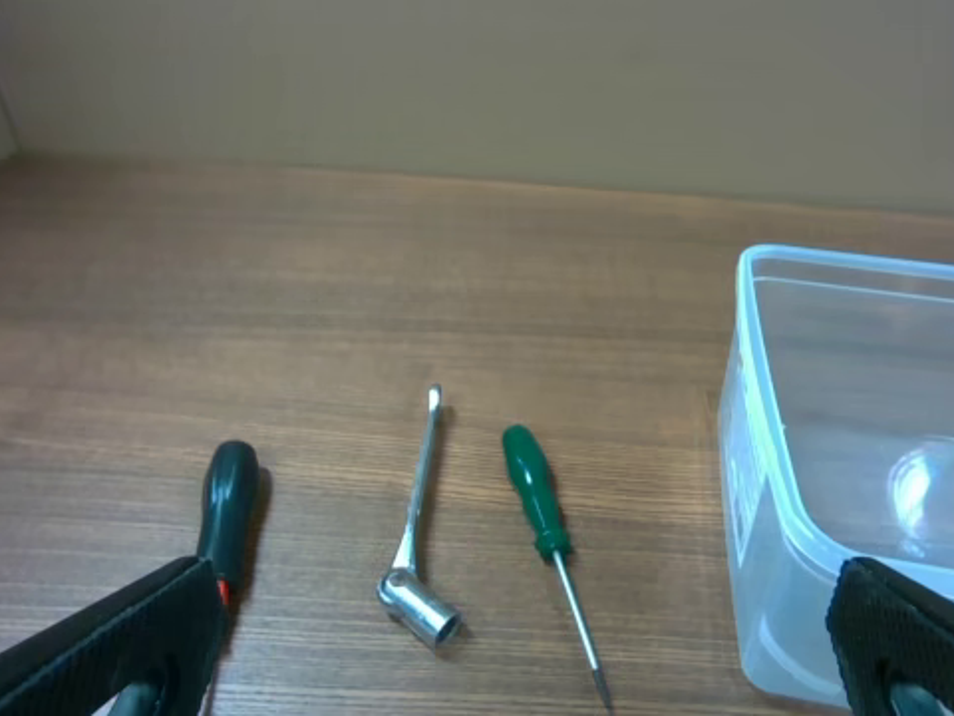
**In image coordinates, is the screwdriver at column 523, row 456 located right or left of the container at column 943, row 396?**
Left

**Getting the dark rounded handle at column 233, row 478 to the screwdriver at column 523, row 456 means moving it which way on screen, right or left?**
Right

